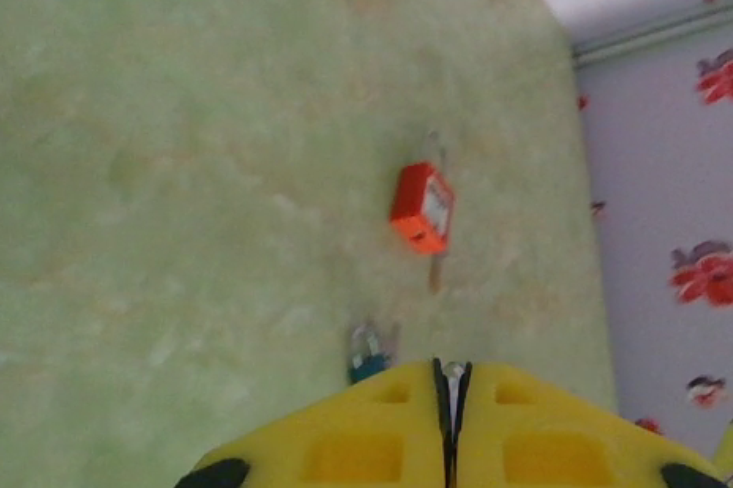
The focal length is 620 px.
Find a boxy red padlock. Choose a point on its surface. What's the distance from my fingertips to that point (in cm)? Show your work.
Where the fingertips would meet: at (452, 359), depth ≈ 9.5 cm
Boxy red padlock: at (422, 206), depth ≈ 37.9 cm
Ahead = object depth - fingertip depth = 37.9 - 9.5 = 28.4 cm
Right of the fingertips ≈ -1.5 cm
Down from the fingertips ≈ -0.5 cm
Total distance = √(ahead² + right² + down²) = √(28.4² + (-1.5)² + (-0.5)²) = 28.4 cm
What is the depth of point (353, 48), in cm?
38.9
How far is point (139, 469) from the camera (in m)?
0.207
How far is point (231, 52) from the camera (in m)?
0.292
